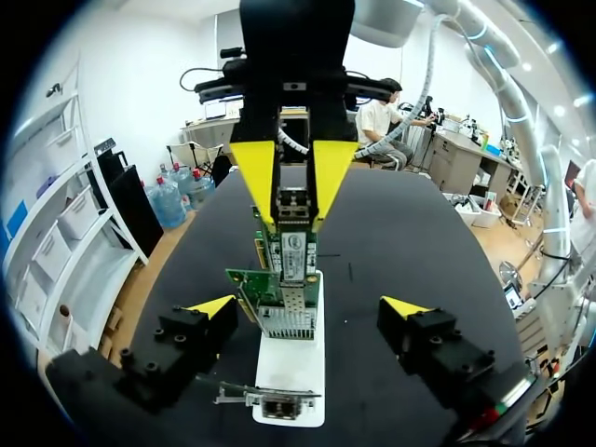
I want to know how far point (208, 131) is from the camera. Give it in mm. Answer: The camera is 2563 mm from point (208, 131).
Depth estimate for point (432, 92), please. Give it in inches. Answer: The depth is 77.9 in.
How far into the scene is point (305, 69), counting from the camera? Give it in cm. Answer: Maybe 10.7 cm.
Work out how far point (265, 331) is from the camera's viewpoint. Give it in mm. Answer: 192 mm from the camera.
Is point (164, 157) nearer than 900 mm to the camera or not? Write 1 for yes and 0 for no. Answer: 0
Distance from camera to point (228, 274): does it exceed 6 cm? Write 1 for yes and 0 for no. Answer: 1
